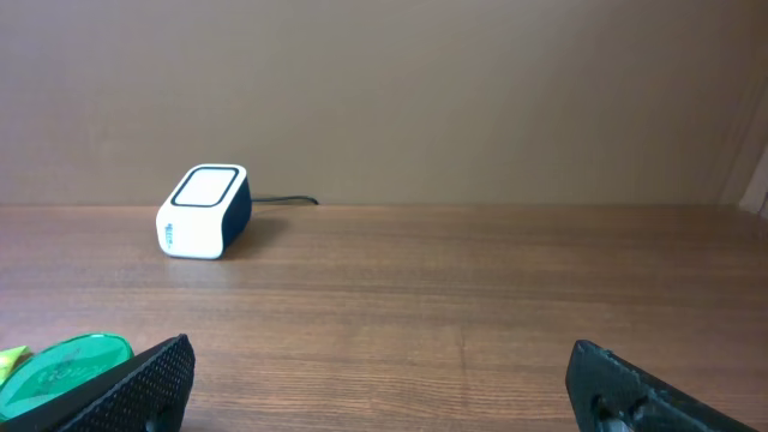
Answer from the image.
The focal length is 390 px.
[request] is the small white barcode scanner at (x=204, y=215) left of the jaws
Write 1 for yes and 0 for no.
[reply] 1
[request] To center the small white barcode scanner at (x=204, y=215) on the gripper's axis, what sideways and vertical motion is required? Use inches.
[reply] To center the small white barcode scanner at (x=204, y=215) on the tool axis, the gripper moves 8.6 inches left and 5.0 inches down.
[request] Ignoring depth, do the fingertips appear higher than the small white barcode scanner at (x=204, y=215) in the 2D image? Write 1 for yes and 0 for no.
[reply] 0.
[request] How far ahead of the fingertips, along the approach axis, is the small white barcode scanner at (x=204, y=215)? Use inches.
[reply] The fingertips would draw even with the small white barcode scanner at (x=204, y=215) after a forward move of 14.2 inches.
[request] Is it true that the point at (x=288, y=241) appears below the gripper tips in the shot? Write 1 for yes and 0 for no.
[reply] 0.
